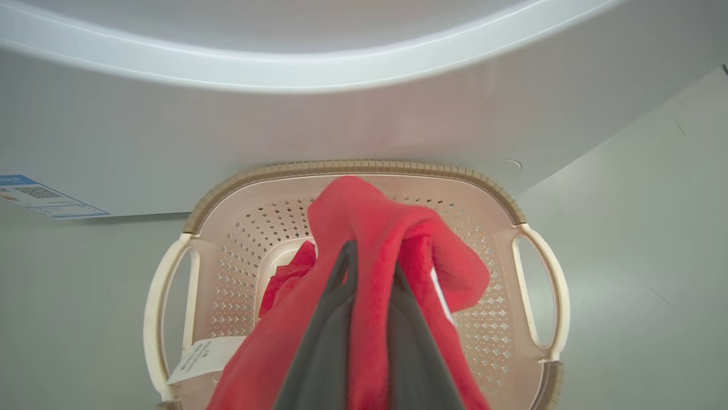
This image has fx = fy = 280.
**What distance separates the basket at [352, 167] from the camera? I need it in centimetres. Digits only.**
23.4

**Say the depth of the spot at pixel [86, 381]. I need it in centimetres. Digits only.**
23.0

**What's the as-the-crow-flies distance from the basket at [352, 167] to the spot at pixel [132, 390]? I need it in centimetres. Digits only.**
28.3

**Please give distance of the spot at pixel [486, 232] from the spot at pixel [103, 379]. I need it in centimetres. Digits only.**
35.9

